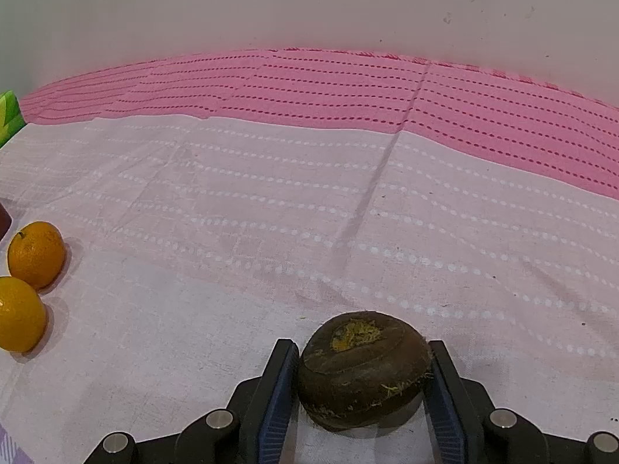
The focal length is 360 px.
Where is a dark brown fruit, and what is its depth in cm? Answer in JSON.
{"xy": [364, 362], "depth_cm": 9.6}
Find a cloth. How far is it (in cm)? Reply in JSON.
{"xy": [598, 265], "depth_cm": 14.9}
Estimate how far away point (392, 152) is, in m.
0.197
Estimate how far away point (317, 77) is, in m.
0.273
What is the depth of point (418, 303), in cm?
13.6
